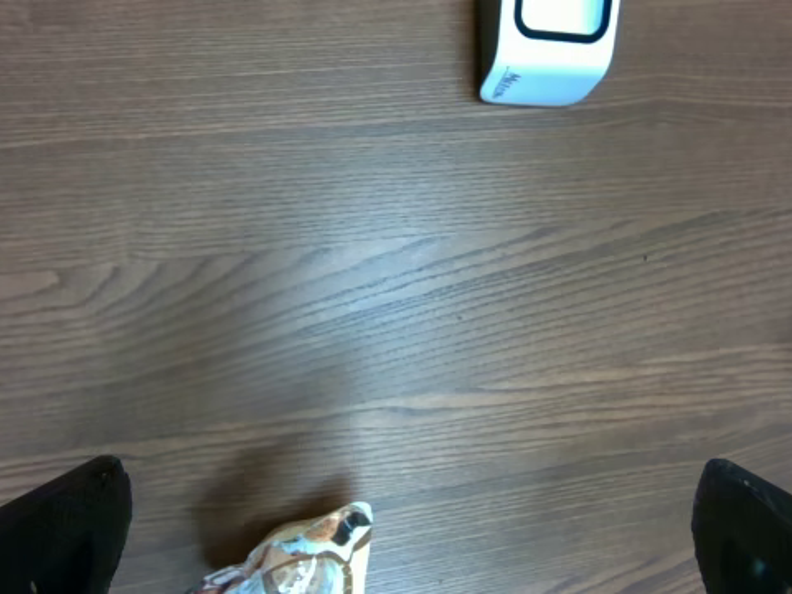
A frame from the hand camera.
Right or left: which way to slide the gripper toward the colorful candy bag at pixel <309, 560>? left
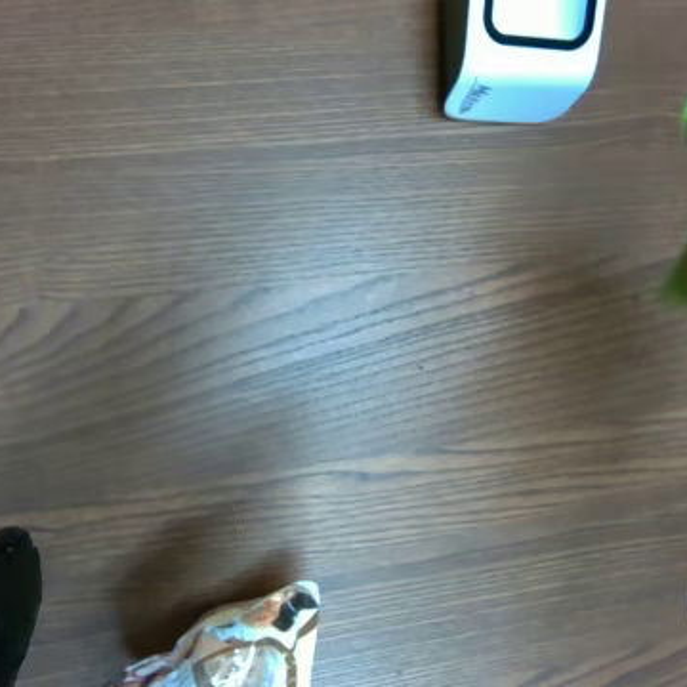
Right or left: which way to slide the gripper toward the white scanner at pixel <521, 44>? right
